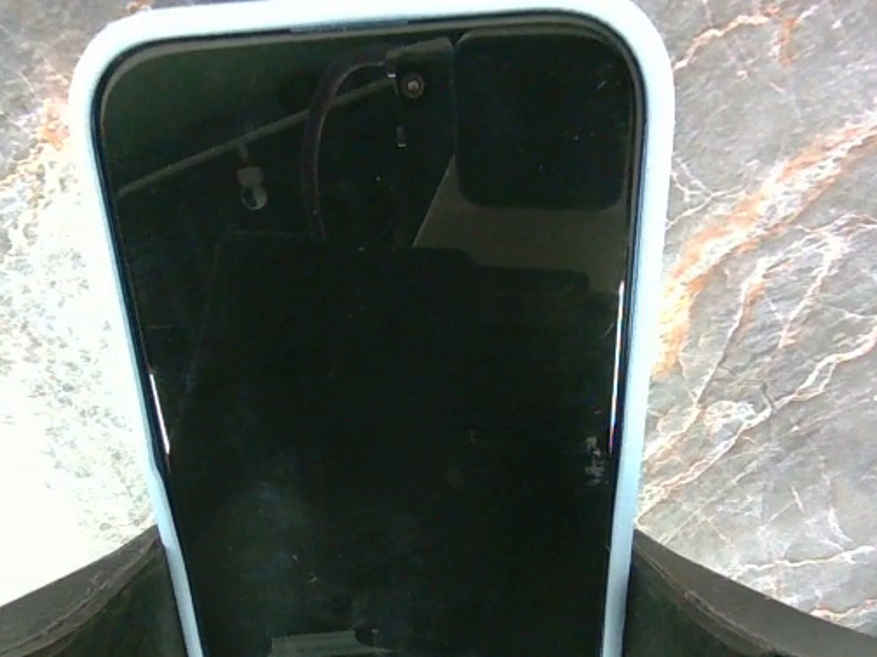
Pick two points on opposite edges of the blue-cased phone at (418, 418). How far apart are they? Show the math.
Actual span ≈ 8.2 cm
Edges: (142, 418), (645, 418)
Span in pixels = 645 - 142 = 503 px
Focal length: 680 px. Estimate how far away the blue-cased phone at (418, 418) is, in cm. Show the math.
Distance = focal length * actual span / span in pixels = 680 * 8.2 / 503 = 11.1 cm
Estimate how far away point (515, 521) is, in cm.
11.4
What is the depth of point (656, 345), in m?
0.135
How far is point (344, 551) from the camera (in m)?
0.118
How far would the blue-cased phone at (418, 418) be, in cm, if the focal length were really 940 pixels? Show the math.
Distance = focal length * actual span / span in pixels = 940 * 8.2 / 503 = 15.3 cm
